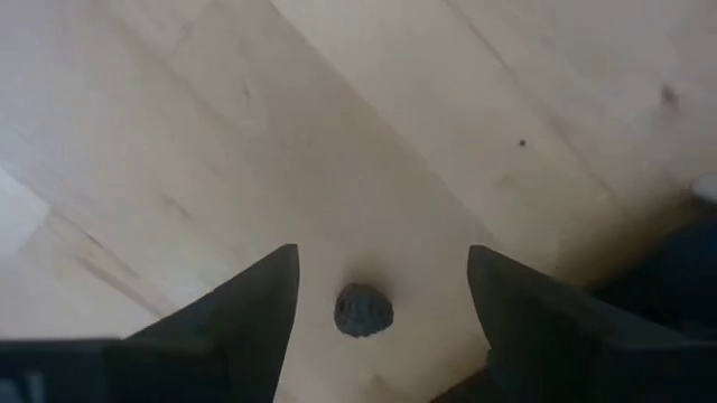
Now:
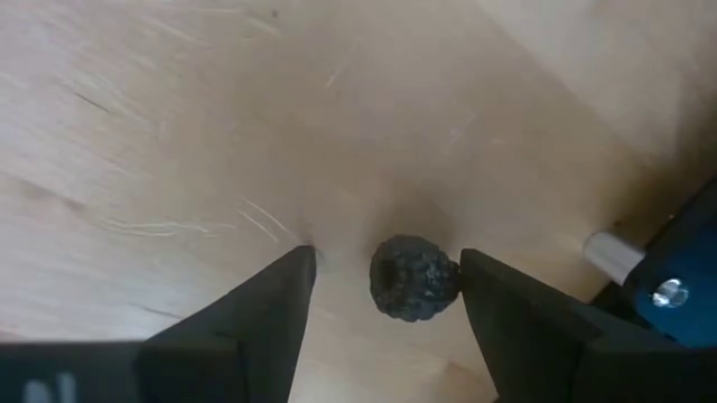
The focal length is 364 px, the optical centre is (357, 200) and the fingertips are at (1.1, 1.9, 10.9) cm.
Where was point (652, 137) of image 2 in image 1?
[533, 257]
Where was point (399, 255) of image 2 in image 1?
[351, 294]
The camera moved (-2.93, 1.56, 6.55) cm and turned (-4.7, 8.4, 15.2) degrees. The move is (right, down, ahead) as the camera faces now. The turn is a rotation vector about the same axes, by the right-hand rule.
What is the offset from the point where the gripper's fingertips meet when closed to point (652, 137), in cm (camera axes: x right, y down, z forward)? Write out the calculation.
Same point in image 1: (533, 257)
Lens distortion: small
Corrected for the turn = (533, 257) rotated by (4.7, -8.4, -15.2) degrees = (475, 186)
Parallax in x = 475 - 652 = -177 px
Pixels from centre = 475 - 357 = 118 px
Depth = (focal length * move right - pixels from centre * move ahead) / parallax = (364 * (-2.93) - 118 * 6.55) / (-177) = (-1066.52 - 772.9) / (-177) = -1839.42 / (-177) = 10.4 cm
Right of the camera = (x - centre x) * depth / focal length = (652 - 357) * 10.4 / 364 = 8.4 cm
Down from the camera = (y - centre y) * depth / focal length = (137 - 200) * 10.4 / 364 = -1.8 cm
From the fingertips = (right, down, depth) - fingertips = (8.4, -1.8, 10.4) - (1.1, 1.9, 10.9) = (7.3, -3.7, -0.5) cm
Between the fingers? no
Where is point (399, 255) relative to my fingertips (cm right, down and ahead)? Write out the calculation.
Same point in image 1: (351, 294)
Lens distortion: small
Corrected for the turn = (351, 294) rotated by (4.7, -8.4, -15.2) degrees = (319, 269)
Parallax in x = 319 - 399 = -80 px
Pixels from centre = 319 - 357 = -38 px
Depth = (focal length * move right - pixels from centre * move ahead) / parallax = (364 * (-2.93) - (-38) * 6.55) / (-80) = (-1066.52 - (-248.9)) / (-80) = -817.62 / (-80) = 10.2 cm
Right of the camera = (x - centre x) * depth / focal length = (399 - 357) * 10.2 / 364 = 1.2 cm
Down from the camera = (y - centre y) * depth / focal length = (255 - 200) * 10.2 / 364 = 1.5 cm
From the fingertips = (right, down, depth) - fingertips = (1.2, 1.5, 10.2) - (1.1, 1.9, 10.9) = (0.1, -0.4, -0.7) cm
Between the fingers? yes
